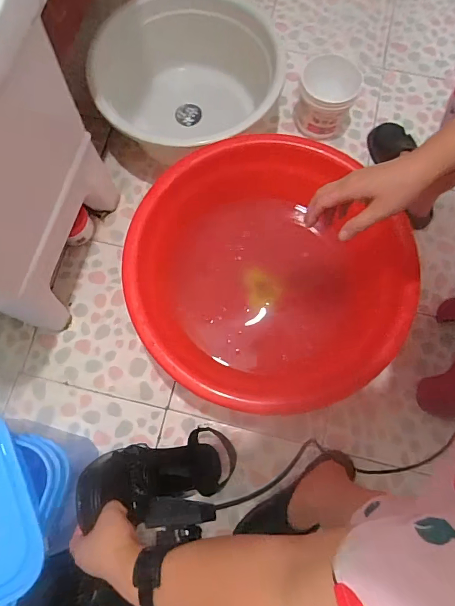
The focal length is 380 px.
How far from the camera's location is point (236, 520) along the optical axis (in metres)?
0.661

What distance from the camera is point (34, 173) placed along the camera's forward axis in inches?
24.04

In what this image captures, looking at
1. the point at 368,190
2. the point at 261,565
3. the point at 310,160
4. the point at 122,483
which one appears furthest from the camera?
the point at 310,160

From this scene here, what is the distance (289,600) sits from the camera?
10.29 inches

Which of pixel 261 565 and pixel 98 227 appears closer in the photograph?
pixel 261 565

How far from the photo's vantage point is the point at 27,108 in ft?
1.777

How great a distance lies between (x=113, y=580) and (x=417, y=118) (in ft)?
3.381

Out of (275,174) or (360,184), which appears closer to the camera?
(360,184)

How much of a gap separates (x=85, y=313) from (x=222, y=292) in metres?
0.287

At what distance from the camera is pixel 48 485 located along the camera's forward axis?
49.3cm

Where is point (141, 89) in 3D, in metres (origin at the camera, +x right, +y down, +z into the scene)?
(-0.196, -0.488, 0.855)

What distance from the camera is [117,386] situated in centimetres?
73.5

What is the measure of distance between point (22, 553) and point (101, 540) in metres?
0.122

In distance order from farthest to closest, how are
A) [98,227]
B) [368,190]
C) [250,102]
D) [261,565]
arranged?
[250,102] > [98,227] > [368,190] > [261,565]

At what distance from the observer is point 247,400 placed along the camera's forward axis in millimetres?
572

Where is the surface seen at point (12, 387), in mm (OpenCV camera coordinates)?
(-418, 164, 730)

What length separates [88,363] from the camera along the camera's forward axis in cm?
73.9

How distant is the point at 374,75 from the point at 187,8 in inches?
18.12

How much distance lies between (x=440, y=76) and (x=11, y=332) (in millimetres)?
1126

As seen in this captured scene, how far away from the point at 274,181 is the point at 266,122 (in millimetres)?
235

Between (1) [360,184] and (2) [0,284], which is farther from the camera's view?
(2) [0,284]

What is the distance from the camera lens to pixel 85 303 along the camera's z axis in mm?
779

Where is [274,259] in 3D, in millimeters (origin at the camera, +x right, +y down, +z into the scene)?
(96, -88, 765)
